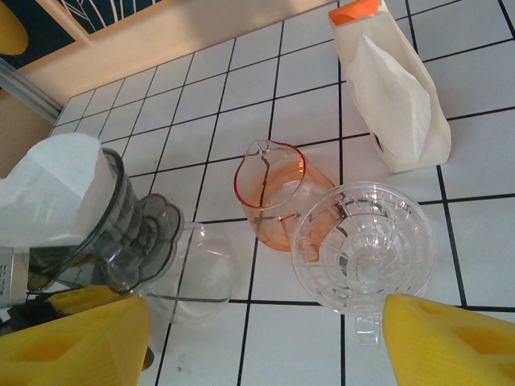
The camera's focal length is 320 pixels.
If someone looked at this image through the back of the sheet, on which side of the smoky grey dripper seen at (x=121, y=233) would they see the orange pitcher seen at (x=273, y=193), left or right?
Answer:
left
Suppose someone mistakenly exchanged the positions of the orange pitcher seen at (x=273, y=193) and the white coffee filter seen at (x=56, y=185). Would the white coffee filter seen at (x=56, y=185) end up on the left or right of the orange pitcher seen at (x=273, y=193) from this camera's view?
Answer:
right
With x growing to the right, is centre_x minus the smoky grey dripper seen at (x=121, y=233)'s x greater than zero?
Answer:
yes
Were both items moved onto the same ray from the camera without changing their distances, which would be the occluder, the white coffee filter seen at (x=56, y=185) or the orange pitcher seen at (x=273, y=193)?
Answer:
the white coffee filter
